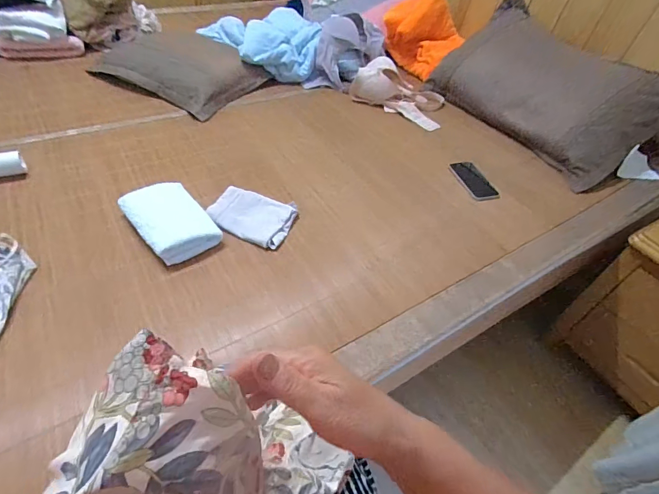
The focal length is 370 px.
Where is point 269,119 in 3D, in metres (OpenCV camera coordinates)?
(-0.187, -0.399, 1.169)

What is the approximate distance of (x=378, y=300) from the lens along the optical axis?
68.4 cm

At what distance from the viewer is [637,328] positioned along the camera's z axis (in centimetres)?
92.7

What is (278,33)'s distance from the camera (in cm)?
128.2

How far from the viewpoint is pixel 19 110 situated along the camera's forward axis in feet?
3.677

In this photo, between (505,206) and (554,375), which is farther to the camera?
(554,375)

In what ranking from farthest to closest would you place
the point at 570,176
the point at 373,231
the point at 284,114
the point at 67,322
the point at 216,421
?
the point at 284,114
the point at 570,176
the point at 373,231
the point at 67,322
the point at 216,421

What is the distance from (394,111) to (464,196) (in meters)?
0.425

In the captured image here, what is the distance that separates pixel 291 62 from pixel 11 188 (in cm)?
89.2

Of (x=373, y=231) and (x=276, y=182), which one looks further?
(x=276, y=182)

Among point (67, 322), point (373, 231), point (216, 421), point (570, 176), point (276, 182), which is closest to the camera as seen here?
point (216, 421)

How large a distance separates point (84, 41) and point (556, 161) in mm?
1616

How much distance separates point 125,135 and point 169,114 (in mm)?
148

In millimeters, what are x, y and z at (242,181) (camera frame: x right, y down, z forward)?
(-216, -163, 923)

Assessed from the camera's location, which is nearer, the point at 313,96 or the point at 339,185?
the point at 339,185

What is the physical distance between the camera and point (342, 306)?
66.5cm

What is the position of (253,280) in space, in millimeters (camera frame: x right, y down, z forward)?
(-140, 62, 685)

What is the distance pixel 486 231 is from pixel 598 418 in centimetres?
58.7

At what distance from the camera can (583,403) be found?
100.1 cm

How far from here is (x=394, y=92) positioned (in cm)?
128.4

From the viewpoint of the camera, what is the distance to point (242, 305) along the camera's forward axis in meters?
0.649

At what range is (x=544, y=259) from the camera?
753mm

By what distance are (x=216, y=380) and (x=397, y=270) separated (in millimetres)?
568
